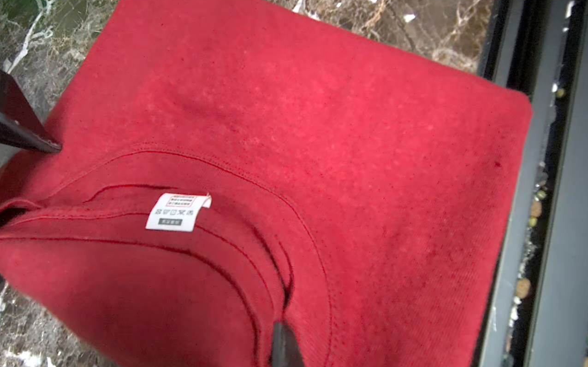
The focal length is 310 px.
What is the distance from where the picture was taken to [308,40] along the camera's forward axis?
0.193m

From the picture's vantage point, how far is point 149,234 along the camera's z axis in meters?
0.129

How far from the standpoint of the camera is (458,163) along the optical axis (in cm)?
16.7

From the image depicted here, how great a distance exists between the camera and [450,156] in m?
0.168

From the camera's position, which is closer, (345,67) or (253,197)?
(253,197)

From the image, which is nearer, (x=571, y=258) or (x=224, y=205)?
(x=224, y=205)

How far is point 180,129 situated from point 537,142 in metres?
0.198

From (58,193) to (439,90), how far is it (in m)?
0.227

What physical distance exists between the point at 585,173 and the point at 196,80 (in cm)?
21.6

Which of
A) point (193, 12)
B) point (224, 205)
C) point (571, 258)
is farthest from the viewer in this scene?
point (193, 12)

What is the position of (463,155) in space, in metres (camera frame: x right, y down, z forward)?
(0.084, -0.014, 0.168)

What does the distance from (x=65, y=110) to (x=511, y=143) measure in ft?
0.867

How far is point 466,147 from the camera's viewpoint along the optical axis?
0.169 metres

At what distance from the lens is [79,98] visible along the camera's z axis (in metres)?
0.193

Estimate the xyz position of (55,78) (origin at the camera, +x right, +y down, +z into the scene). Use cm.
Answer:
(-18.9, -7.7, 21.9)

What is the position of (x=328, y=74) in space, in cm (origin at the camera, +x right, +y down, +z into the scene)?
(1.9, -6.1, 18.4)

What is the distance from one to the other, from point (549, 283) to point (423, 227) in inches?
2.55

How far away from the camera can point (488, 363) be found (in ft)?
0.530

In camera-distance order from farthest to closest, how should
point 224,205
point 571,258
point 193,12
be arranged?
point 193,12
point 571,258
point 224,205

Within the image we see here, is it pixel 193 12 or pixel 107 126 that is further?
pixel 193 12

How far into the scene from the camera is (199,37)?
0.200 m

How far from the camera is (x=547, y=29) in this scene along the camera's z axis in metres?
0.193

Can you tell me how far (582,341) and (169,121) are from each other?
23.1 centimetres
